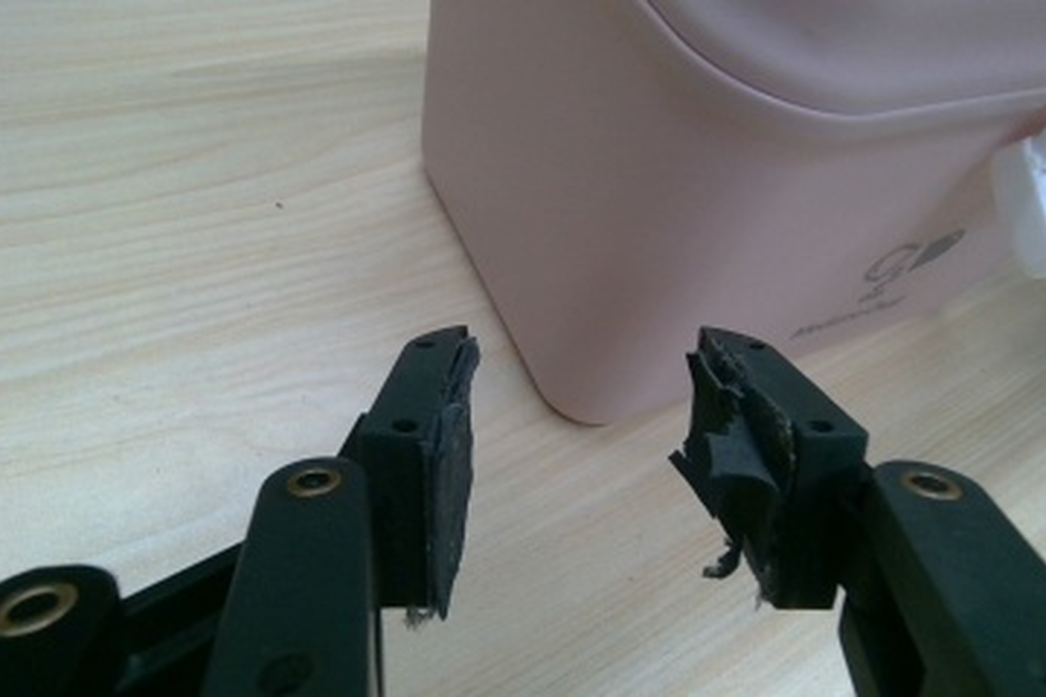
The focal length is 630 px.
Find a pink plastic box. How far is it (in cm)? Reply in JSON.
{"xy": [710, 158], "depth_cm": 12.6}
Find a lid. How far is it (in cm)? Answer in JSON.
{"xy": [846, 56], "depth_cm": 11.1}
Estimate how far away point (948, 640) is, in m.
0.052
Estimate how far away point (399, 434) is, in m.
0.075
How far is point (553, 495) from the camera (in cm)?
19.3
